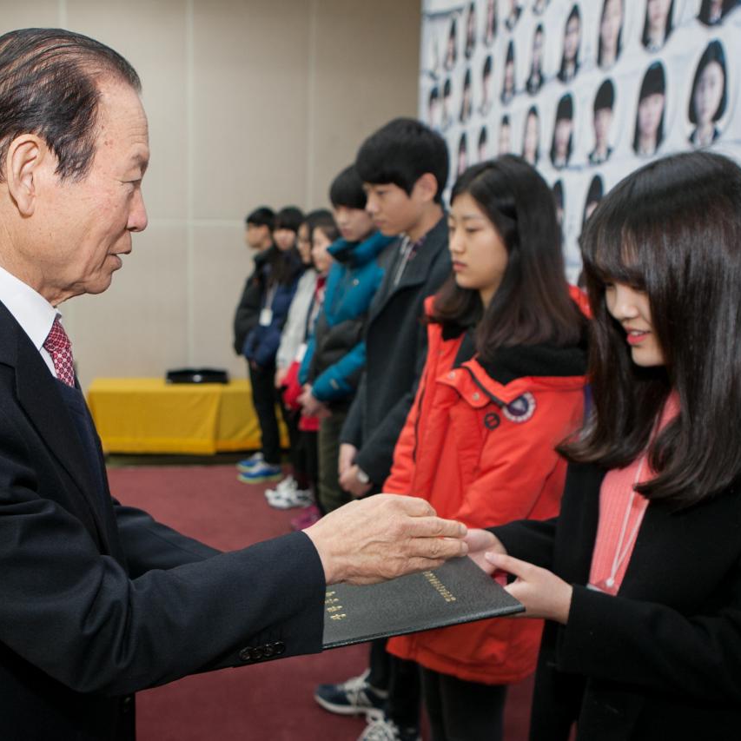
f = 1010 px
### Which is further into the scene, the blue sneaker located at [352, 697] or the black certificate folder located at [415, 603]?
the blue sneaker

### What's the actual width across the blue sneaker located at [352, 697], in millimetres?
~102 mm

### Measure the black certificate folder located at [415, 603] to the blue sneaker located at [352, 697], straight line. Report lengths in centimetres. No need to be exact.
~133 cm

